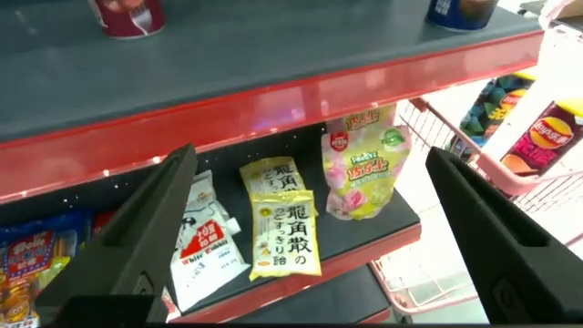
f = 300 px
In terms of distance to the camera, which is greater: point x=371, y=54 or point x=341, y=211?
Answer: point x=341, y=211
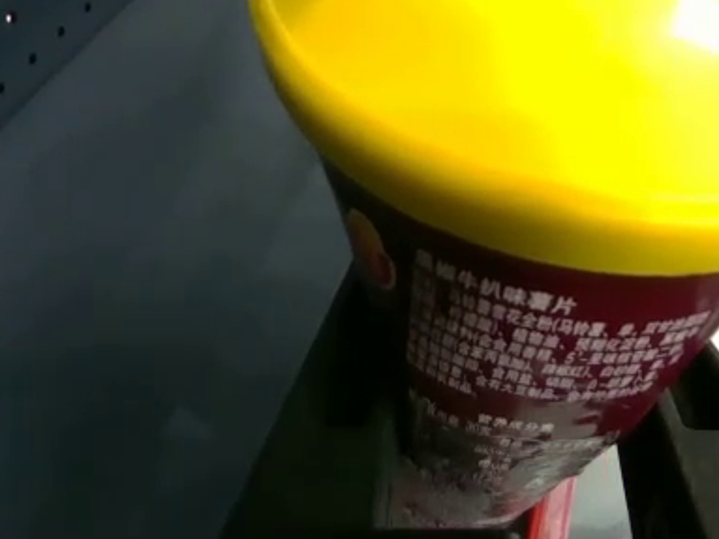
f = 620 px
In terms of distance to the camera, which is greater: point x=106, y=310 or point x=98, y=25?
Answer: point x=98, y=25
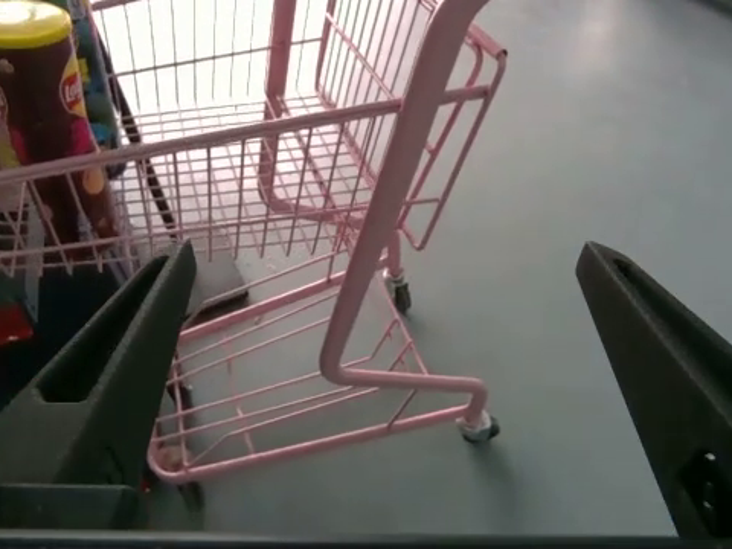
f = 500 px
In terms of distance to the camera, which is greater: point x=592, y=209 or point x=302, y=293?
Answer: point x=592, y=209
